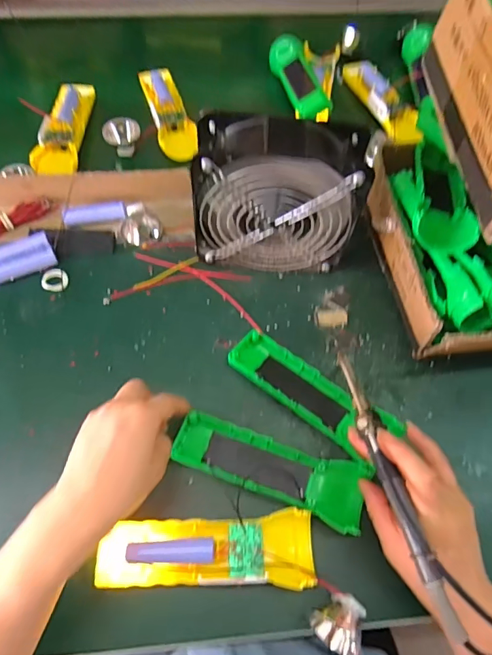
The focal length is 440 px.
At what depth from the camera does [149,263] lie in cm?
47.0

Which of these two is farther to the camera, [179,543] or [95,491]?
[179,543]

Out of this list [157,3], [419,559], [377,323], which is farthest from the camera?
[157,3]

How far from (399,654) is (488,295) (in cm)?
37.7

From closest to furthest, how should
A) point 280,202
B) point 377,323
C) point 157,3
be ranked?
point 280,202 < point 377,323 < point 157,3

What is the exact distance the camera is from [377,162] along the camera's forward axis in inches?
17.45

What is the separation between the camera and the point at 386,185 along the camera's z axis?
0.428 metres

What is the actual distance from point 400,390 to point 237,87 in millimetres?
764

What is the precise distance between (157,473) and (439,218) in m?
0.316

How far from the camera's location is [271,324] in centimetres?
44.3

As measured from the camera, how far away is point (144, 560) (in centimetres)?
31.9

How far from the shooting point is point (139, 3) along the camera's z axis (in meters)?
0.721

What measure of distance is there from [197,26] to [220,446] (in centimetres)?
82.6

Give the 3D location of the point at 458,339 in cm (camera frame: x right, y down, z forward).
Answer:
(17.1, 1.0, 35.4)

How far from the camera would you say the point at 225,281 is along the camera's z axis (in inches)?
18.27

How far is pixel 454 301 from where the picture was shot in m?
0.362

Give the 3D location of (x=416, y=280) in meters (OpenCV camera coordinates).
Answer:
(0.150, -0.042, 0.385)

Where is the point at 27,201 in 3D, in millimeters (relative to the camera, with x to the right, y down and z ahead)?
(-234, -135, 471)

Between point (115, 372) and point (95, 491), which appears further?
point (115, 372)

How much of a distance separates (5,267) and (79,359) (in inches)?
5.12

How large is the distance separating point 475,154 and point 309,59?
1.395 ft

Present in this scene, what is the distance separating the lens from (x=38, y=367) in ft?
1.355

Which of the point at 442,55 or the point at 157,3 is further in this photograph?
the point at 157,3
